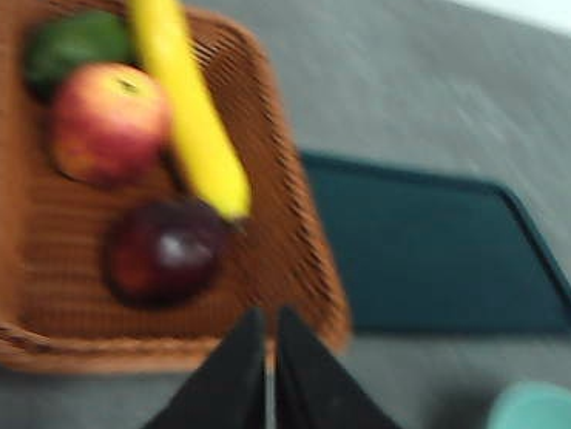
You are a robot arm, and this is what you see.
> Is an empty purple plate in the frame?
no
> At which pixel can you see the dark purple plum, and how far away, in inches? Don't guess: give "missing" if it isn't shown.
(162, 253), 13.9 inches
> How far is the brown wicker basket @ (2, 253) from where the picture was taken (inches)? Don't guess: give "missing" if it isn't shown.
around 13.2 inches
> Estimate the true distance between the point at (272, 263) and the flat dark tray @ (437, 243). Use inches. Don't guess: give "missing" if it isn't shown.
around 7.5 inches
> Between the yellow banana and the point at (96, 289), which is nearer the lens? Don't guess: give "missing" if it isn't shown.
the point at (96, 289)
